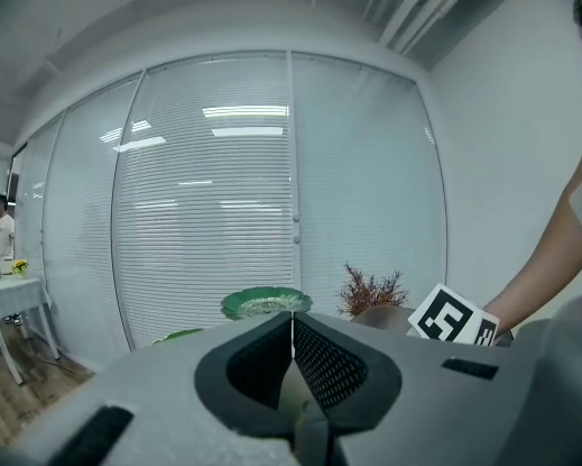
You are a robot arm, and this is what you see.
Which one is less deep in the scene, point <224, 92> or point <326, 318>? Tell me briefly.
Closer: point <326, 318>

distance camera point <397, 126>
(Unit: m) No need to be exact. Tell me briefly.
Maybe 0.91 meters.

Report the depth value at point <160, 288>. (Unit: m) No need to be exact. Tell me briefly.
Maybe 0.76 meters.

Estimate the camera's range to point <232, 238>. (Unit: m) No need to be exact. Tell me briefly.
Looks like 0.80 meters.

